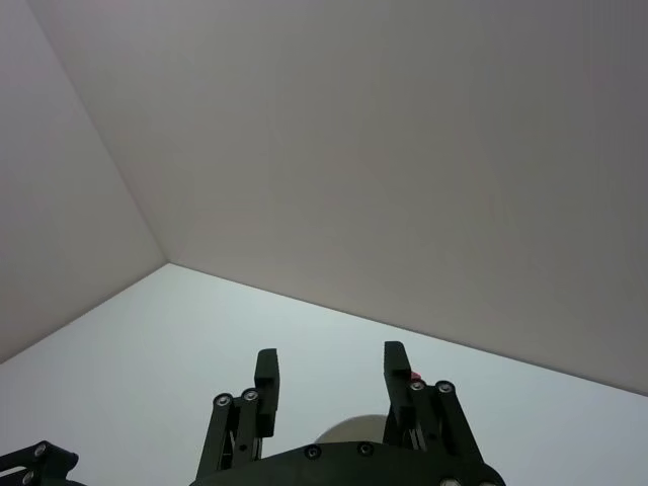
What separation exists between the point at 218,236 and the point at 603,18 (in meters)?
0.586

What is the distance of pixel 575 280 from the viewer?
31.3cm

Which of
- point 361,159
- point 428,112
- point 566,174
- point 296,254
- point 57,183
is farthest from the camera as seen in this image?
point 57,183

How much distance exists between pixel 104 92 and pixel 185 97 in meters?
0.253

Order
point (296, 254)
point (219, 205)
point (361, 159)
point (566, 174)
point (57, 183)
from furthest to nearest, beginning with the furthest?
point (57, 183) → point (219, 205) → point (296, 254) → point (361, 159) → point (566, 174)

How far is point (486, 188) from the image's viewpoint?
32.1 cm

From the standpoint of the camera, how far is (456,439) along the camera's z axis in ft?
0.454

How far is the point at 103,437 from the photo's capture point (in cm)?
48.0

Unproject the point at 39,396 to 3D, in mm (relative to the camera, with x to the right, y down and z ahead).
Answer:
(-426, 231, 596)

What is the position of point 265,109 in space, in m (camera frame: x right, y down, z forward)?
(-0.062, -0.148, 0.441)

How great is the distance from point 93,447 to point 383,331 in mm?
374

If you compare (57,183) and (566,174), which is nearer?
(566,174)

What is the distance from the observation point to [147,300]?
734 millimetres

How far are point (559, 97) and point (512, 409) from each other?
260mm

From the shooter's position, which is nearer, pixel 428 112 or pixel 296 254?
pixel 428 112

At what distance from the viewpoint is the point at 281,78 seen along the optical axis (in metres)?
0.401

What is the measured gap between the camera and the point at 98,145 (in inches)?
30.16

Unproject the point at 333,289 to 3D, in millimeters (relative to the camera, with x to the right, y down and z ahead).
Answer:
(16, 62, 543)

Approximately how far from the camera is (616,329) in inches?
12.29

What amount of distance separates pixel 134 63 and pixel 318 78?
342mm

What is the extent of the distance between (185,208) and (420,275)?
18.15 inches

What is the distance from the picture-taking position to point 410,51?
0.989ft

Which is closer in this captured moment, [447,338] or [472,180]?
[472,180]
